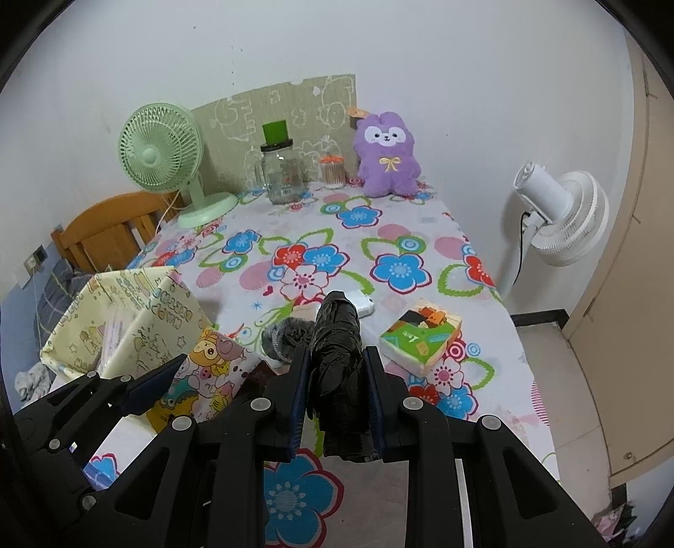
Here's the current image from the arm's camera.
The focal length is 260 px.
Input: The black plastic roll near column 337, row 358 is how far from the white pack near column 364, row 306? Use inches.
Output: 6.6 inches or so.
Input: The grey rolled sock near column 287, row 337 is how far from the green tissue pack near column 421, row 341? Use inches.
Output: 4.7 inches or so.
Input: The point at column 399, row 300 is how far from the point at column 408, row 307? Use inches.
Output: 0.6 inches or so.
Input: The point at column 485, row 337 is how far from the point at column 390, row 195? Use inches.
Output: 15.2 inches or so.
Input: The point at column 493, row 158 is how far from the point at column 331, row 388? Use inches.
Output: 30.1 inches or so.
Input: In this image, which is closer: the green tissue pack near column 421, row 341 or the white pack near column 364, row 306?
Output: The green tissue pack is the nearer one.
